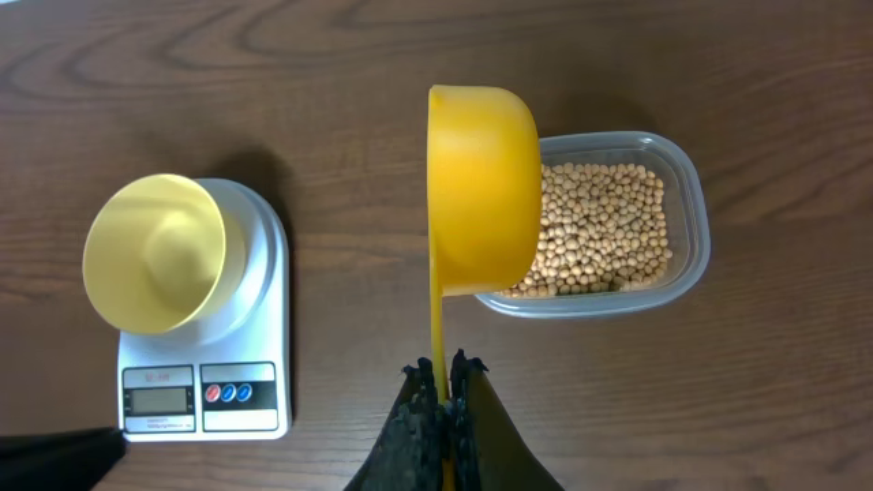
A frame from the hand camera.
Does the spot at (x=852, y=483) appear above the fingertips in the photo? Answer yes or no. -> No
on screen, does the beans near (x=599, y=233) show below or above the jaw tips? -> Above
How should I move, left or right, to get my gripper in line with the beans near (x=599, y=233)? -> right
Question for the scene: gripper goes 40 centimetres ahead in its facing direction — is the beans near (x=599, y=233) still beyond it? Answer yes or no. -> No
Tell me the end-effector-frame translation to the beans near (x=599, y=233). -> Right by 11.6 centimetres; down by 5.2 centimetres; forward by 21.4 centimetres
